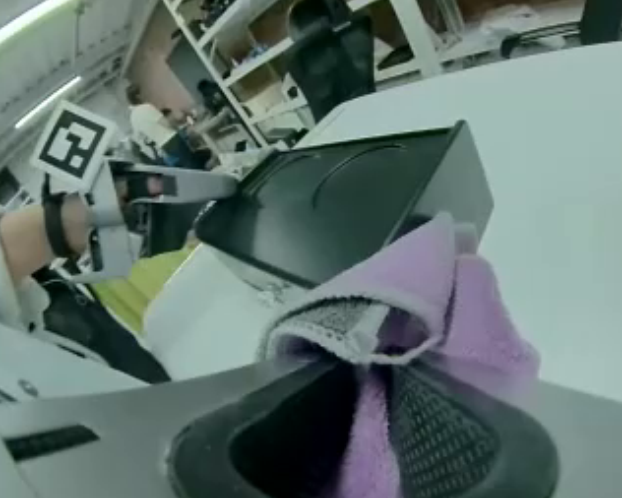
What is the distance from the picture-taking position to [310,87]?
3.763ft

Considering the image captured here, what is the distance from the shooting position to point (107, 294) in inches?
59.94

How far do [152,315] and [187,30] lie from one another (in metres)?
2.967

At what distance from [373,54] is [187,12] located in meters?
2.444

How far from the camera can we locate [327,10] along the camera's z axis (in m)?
0.959

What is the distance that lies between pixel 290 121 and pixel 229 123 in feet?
3.184

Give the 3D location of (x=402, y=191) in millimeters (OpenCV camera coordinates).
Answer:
(55, -34, 172)

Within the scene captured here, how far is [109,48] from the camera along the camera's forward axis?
440.1cm

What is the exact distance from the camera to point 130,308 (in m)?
1.583

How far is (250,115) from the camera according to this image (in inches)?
114.15

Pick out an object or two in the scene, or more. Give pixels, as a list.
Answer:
- purple cloth (432, 310)

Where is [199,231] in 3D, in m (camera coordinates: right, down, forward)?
(-0.115, -0.016, 0.309)

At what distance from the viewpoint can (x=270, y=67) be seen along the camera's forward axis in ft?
9.528

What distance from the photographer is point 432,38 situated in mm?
1218

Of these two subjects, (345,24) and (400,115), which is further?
(345,24)

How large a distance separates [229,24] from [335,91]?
5.523 feet
